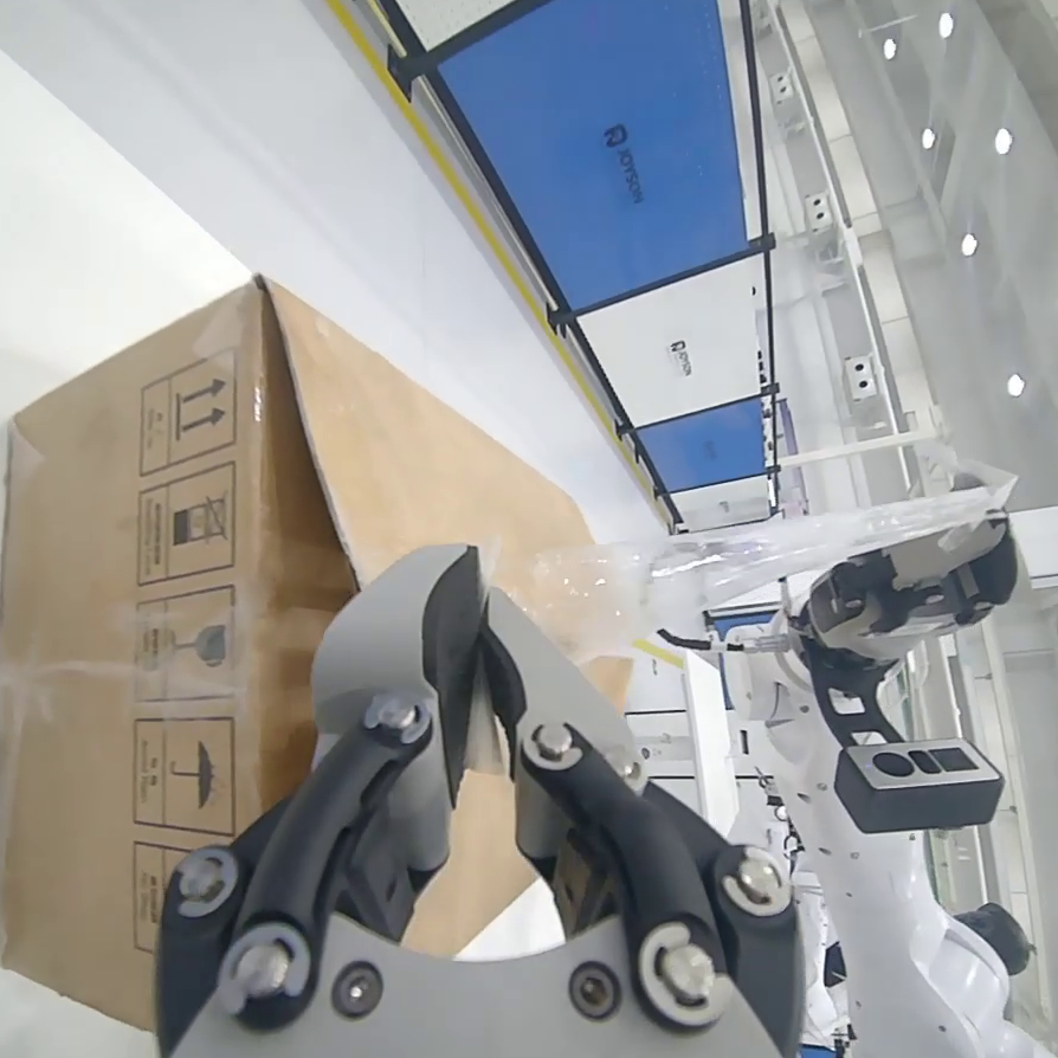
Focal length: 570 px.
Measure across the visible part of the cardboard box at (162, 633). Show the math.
Real span ~ 24.1 cm
Opposite edges: (0, 812), (399, 373)
Span in the image = sqrt((399 - 0)**2 + (812 - 373)**2) = 593 px
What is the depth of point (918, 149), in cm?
482.2
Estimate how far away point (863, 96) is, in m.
4.902
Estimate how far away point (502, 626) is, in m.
0.116
